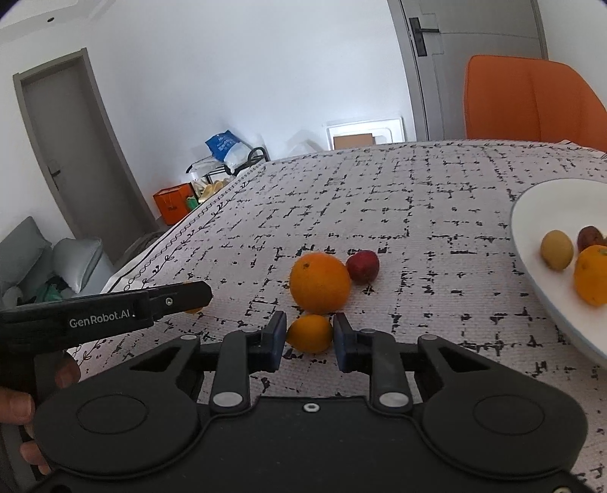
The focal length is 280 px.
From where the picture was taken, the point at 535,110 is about 47.7 cm away.
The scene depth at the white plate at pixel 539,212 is 16.3 cm.
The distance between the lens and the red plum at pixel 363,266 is 19.0 cm.
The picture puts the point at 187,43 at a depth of 144.5 cm.
